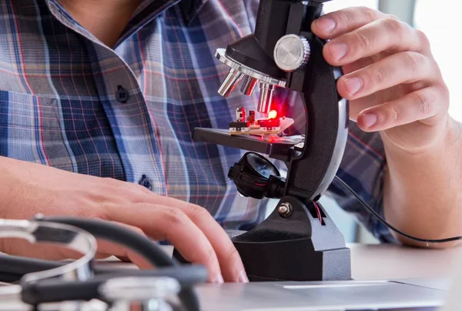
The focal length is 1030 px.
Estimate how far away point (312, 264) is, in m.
0.708
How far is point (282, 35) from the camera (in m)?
0.727
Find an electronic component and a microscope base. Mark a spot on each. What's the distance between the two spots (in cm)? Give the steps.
Electronic component: pixel (259, 124), depth ~ 76.5 cm
Microscope base: pixel (292, 247), depth ~ 71.7 cm
Gap in the image plane ~ 9.0 cm
Depth gap = 76.5 - 71.7 = 4.8 cm
Straight-line distance = sqrt(gap in the image plane**2 + depth gap**2) = sqrt(9.0**2 + 4.8**2) = 10.2 cm
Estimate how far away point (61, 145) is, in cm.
94.9
